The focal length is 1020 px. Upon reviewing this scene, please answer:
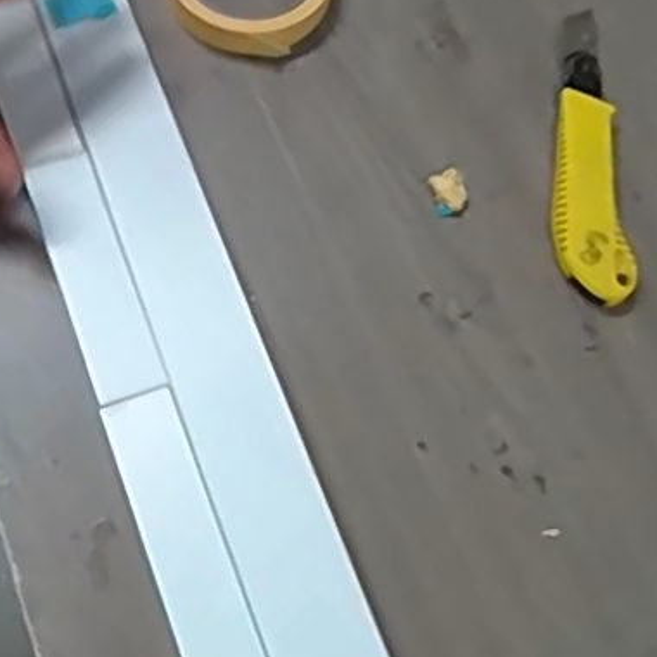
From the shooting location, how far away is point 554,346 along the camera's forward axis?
530 millimetres

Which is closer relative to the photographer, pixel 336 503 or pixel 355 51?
pixel 336 503

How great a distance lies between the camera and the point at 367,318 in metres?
0.519

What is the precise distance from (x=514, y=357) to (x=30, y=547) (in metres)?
0.255

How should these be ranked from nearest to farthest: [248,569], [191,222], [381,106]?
[248,569]
[191,222]
[381,106]

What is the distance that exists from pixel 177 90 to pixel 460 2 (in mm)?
177

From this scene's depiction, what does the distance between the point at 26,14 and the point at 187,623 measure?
31.8cm

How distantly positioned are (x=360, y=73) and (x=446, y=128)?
0.058 metres

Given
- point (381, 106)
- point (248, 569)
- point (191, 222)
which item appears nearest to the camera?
point (248, 569)

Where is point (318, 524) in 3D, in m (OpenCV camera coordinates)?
(-0.005, 0.091, 0.476)

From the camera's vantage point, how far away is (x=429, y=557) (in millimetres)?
479

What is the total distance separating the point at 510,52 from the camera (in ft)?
1.909

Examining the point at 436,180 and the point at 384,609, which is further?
the point at 436,180

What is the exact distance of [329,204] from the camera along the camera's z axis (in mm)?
534

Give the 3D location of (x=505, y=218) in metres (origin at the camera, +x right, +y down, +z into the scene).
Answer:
(0.093, -0.058, 0.547)

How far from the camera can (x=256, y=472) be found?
477 mm

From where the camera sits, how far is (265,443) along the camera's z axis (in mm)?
484

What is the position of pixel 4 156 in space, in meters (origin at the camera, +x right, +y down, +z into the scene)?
(-0.149, -0.079, 0.456)

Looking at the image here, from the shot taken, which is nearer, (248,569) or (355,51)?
(248,569)

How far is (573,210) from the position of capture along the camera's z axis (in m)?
0.539

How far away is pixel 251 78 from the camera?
555mm

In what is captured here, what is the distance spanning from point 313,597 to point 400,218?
200mm

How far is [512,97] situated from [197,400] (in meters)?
0.247
